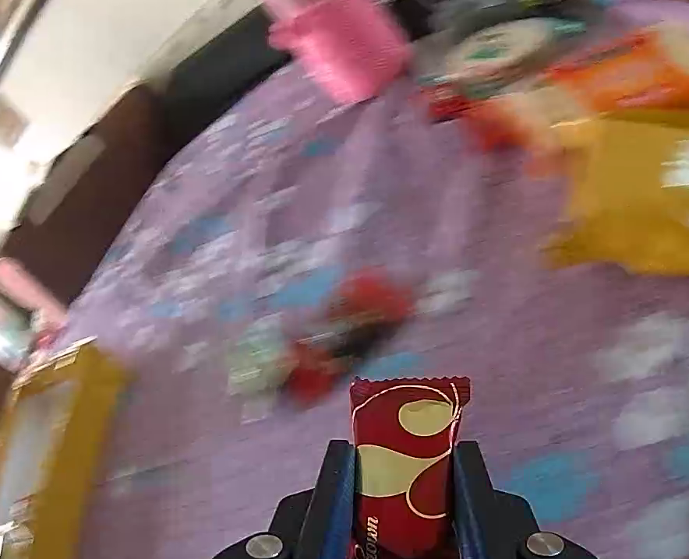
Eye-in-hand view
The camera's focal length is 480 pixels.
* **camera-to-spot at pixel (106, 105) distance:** 195.1 cm.
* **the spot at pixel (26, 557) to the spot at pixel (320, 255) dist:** 27.7 cm.
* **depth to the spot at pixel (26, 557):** 22.2 cm.
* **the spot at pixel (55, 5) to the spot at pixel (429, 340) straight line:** 227.9 cm.
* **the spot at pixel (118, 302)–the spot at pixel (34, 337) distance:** 286.3 cm.
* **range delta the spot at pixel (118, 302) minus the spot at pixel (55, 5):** -111.9 cm.
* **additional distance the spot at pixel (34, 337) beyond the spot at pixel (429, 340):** 245.9 cm.
